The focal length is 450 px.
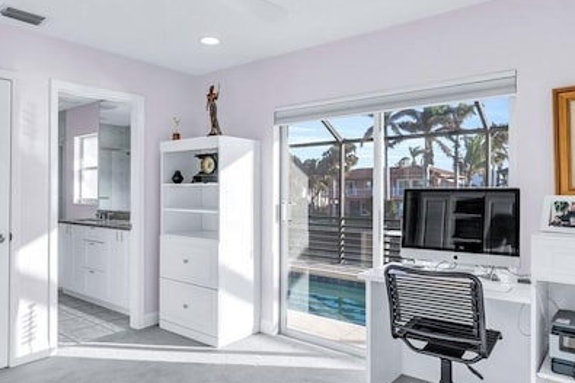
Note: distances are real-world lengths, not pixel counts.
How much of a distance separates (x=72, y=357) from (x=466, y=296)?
276cm

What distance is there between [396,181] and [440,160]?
35 cm

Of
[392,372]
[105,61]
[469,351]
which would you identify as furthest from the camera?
[105,61]

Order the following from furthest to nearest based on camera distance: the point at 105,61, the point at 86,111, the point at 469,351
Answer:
the point at 86,111, the point at 105,61, the point at 469,351

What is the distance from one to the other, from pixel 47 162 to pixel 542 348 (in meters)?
3.38

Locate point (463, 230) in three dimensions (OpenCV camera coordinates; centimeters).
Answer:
(103, 23, 276)

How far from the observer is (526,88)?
2.76 m

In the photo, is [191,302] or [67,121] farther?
[67,121]

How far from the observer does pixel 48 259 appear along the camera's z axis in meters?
3.29

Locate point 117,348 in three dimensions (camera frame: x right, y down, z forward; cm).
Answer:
(-134, 123, 345)

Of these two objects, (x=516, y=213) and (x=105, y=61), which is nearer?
(x=516, y=213)

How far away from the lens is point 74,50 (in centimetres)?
345

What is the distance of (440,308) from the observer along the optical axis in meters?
2.34

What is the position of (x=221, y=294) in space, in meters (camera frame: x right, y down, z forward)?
(-0.54, 0.83, 3.62)

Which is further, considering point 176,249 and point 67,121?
point 67,121

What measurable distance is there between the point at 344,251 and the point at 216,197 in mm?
1303

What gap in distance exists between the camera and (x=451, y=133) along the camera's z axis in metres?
3.13

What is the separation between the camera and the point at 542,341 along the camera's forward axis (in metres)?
2.45

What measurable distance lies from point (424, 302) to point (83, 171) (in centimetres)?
446

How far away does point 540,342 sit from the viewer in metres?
2.40

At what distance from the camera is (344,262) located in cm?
371

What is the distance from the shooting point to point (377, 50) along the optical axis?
3.33 m

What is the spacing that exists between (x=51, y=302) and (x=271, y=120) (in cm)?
229
